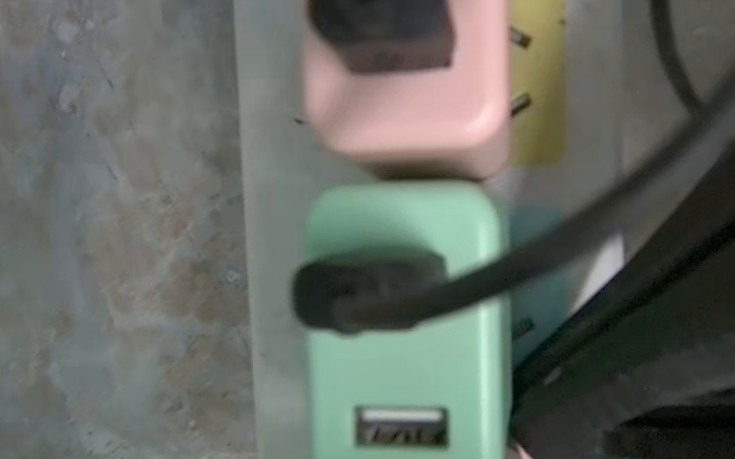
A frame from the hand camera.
Give the depth of the green adapter @ (409, 371) relative to the camera. Answer in metres.
Approx. 0.078 m
By how much does the camera's distance to the spot at pixel (70, 279) exceed its distance to the pink adapter @ (404, 107) in metres?
Approx. 0.093 m
Tell me which of the spot at pixel (423, 342) and the spot at pixel (210, 356) is more distant from the lens.
The spot at pixel (210, 356)
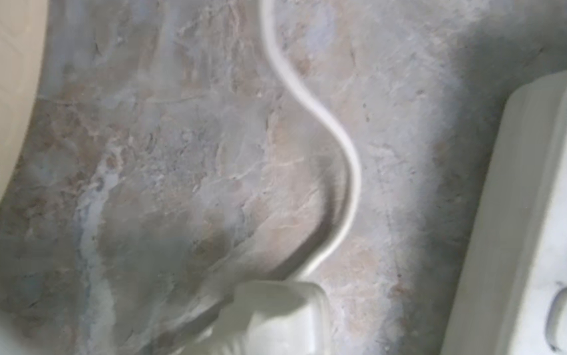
Give the depth of the spot at pixel (495, 276) relative to the camera. Answer in metres.
Approx. 0.124 m
